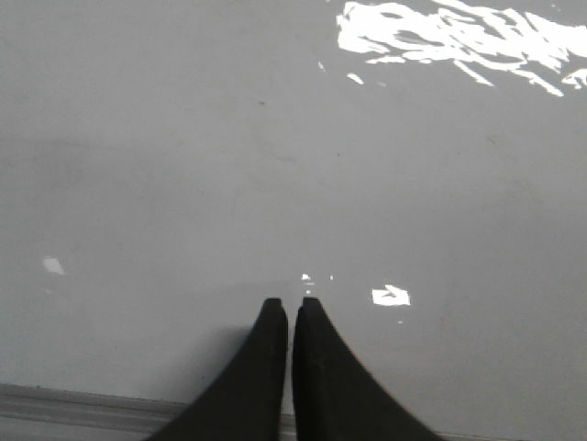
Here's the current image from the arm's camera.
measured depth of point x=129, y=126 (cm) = 14.9
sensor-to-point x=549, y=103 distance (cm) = 16.0
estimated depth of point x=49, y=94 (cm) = 14.9
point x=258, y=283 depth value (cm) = 14.3
